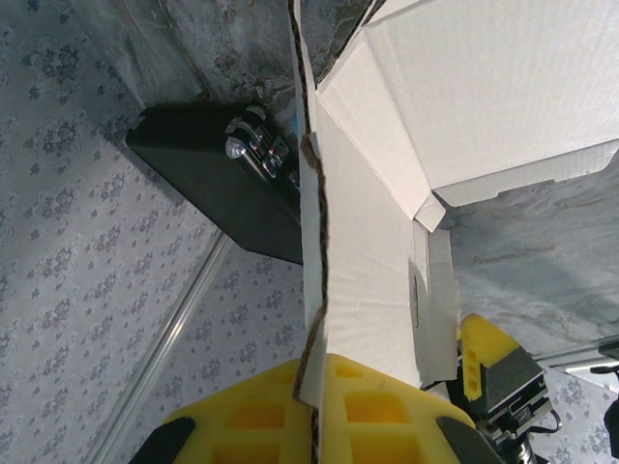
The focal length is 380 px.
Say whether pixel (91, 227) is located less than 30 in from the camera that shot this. Yes.
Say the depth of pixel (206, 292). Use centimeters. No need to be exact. It's about 90 cm away.
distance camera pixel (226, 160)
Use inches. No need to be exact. Roughly 15 in from the viewpoint.
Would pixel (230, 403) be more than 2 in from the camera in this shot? Yes.
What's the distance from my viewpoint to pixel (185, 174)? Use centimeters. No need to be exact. Pixel (185, 174) sits about 48 cm away.
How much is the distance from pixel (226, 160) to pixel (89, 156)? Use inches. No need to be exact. Roughly 10 in in a straight line.
